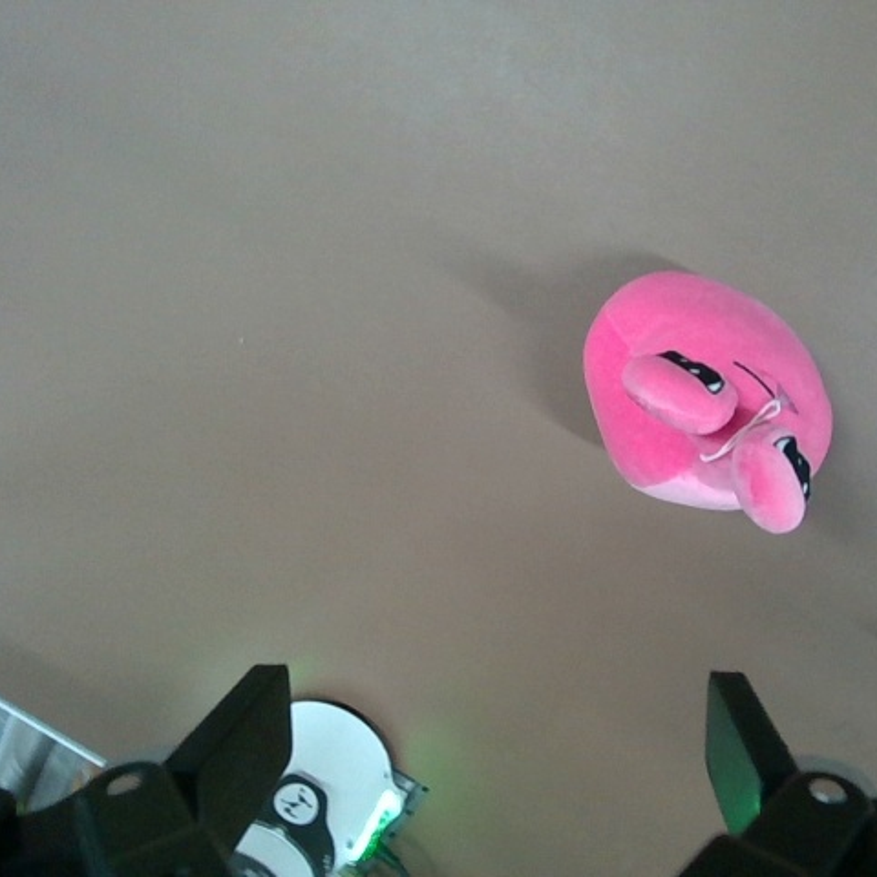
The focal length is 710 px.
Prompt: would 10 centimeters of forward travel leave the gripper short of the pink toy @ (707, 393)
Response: yep

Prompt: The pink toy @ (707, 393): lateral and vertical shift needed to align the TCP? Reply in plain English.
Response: Adjust 9.5 centimeters to the right and 7.1 centimeters up.

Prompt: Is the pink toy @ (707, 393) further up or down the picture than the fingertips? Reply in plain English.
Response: The pink toy @ (707, 393) is further up in the picture.

